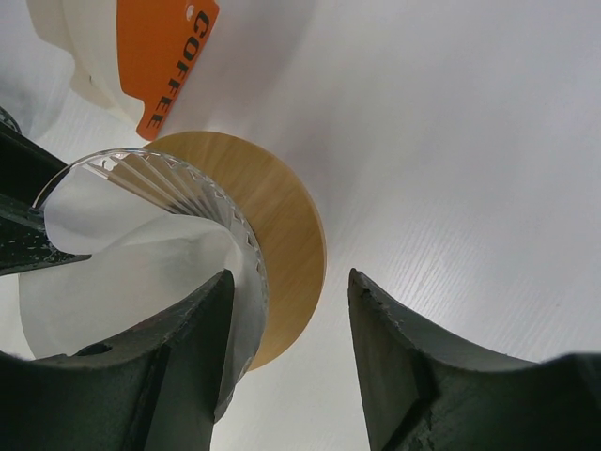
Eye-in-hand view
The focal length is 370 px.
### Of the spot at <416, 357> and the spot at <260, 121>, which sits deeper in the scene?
The spot at <260, 121>

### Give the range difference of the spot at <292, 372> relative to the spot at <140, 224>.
Roughly 19.0 cm

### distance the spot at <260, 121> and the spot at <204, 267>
Roughly 18.0 cm

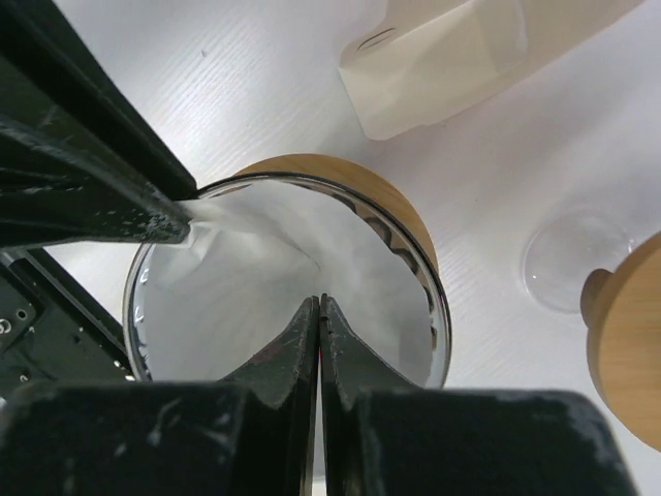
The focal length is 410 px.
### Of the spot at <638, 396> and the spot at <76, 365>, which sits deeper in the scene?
The spot at <76, 365>

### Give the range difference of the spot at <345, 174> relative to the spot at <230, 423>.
Roughly 14.0 cm

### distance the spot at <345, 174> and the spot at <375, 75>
Roughly 15.6 cm

